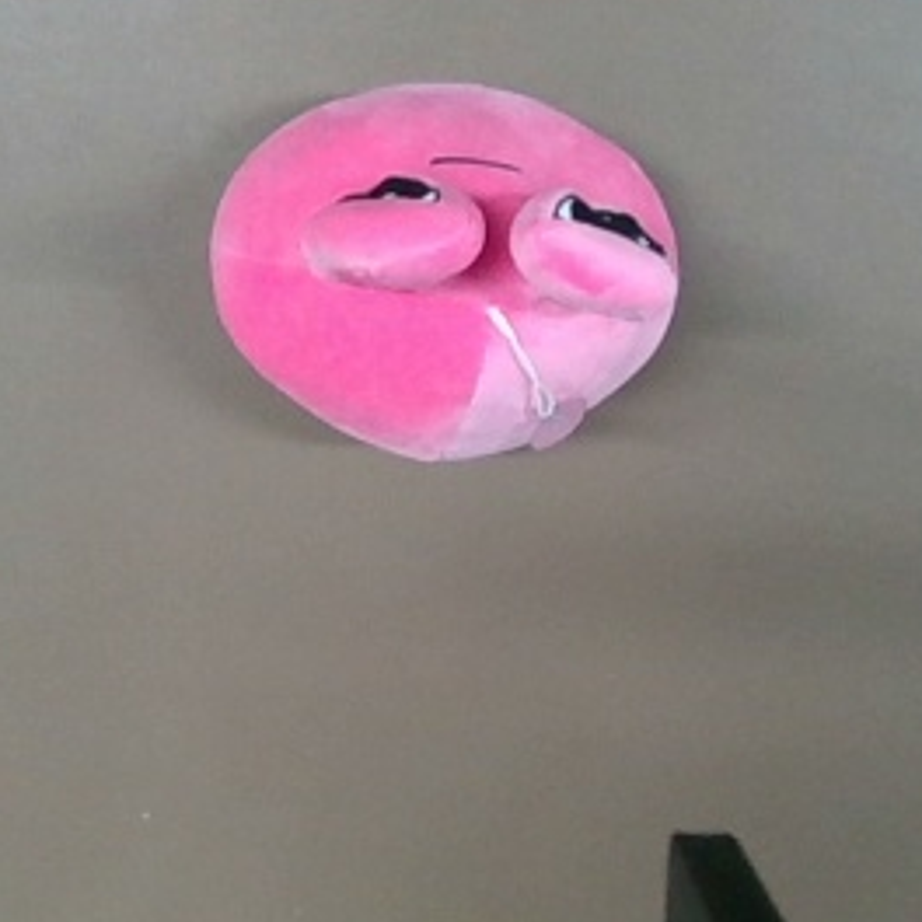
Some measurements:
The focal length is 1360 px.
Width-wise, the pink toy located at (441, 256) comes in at 17.5 cm.
